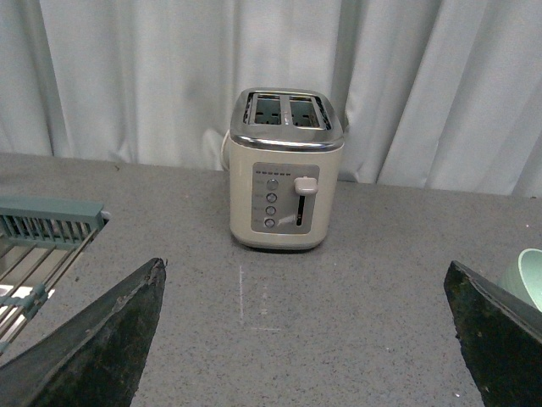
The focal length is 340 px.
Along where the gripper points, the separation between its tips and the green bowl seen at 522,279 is 193 millimeters.
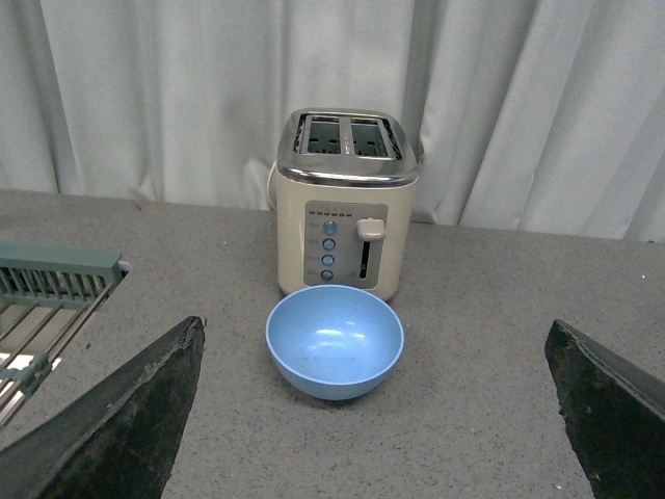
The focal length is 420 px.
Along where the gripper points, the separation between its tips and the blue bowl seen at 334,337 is 278 millimeters.
